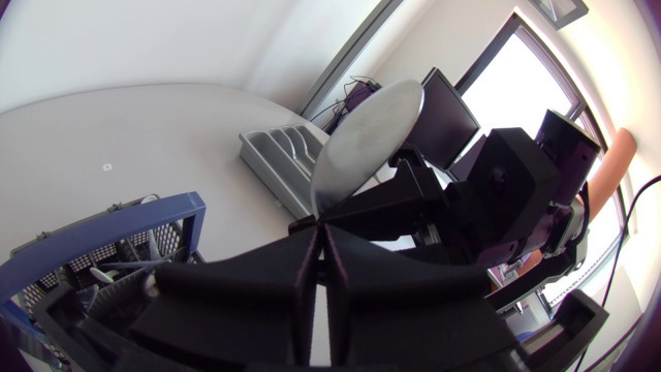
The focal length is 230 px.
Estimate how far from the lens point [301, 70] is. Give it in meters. Its depth is about 1.117 m.
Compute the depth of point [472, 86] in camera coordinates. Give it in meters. About 1.789 m from the camera.
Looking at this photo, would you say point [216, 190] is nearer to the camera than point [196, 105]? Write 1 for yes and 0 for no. 1
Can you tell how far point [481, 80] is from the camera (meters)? Approximately 1.731 m.
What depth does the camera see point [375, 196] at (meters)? 0.128 m or so.
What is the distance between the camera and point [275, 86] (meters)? 1.060 m from the camera.
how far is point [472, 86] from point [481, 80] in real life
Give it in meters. Around 0.125 m.
